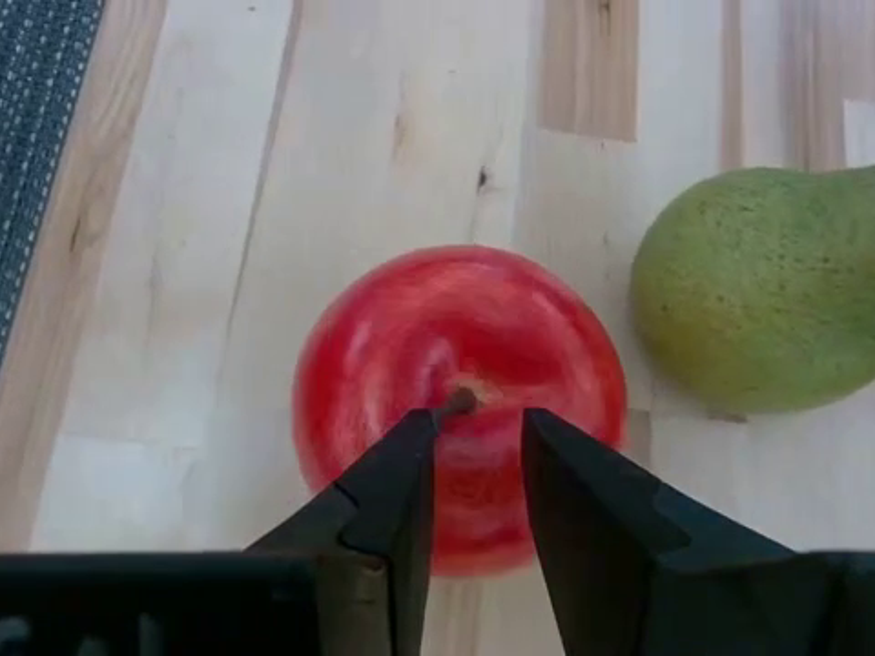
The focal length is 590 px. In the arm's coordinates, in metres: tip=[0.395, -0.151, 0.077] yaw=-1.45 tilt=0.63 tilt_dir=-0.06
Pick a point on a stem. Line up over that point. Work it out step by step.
Stem: pixel (460, 396)
Spot straight below the gripper: (462, 442)
Error right in the image ≈ 0.001 m
Error up in the image ≈ 0.010 m
Image right, in the arm's axes = (cos(yaw), sin(yaw)) = (cos(-1.45), sin(-1.45)) = (0.121, -0.993)
Image up, in the arm's axes = (-sin(yaw), cos(yaw)) = (0.993, 0.121)
Move = error right × image right + error up × image up = 0.001 × (0.121, -0.993) + 0.010 × (0.993, 0.121) = (0.010, 0.000) m
Goal = tip + move = (0.395, -0.151) + (0.010, 0.000) = (0.405, -0.151) m
Length of the move = √(0.010² + 0.000²) = 0.010 m
Lined up already (within 0.02 m)? 0.010 < 0.02, so yes
